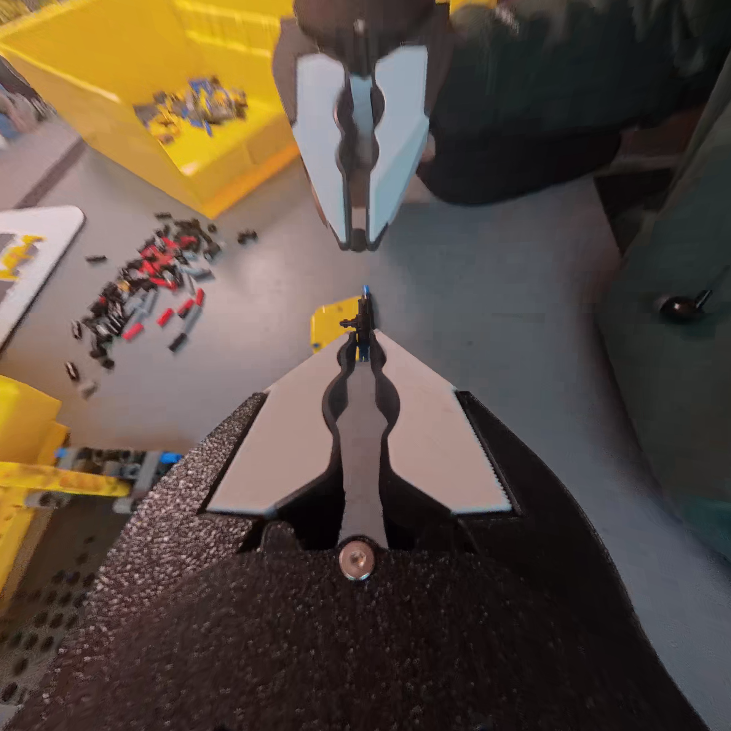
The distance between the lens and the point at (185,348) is 23.5 cm.
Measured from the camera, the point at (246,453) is 7.6 cm away.
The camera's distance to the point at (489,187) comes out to 26.7 cm.
